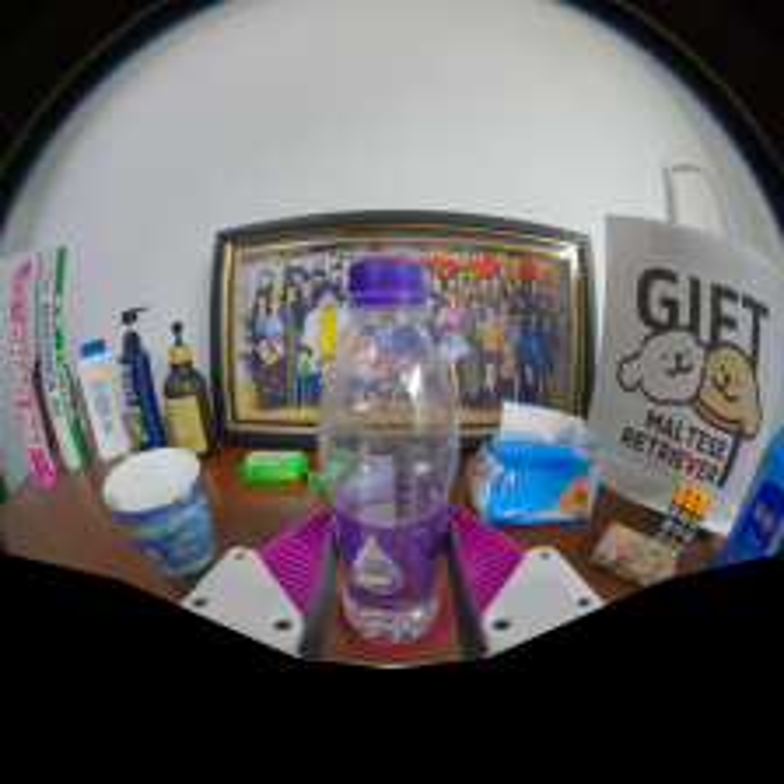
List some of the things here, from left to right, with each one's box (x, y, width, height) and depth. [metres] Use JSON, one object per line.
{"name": "blue paper cup", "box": [102, 448, 115, 140], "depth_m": 0.191}
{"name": "dark blue pump bottle", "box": [119, 308, 49, 144], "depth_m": 0.328}
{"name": "brown pump bottle", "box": [164, 322, 53, 136], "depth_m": 0.354}
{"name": "framed group photo", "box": [210, 210, 385, 238], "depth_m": 0.418}
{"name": "green packet", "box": [242, 452, 66, 28], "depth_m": 0.360}
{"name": "blue tissue pack", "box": [483, 441, 115, 84], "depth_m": 0.278}

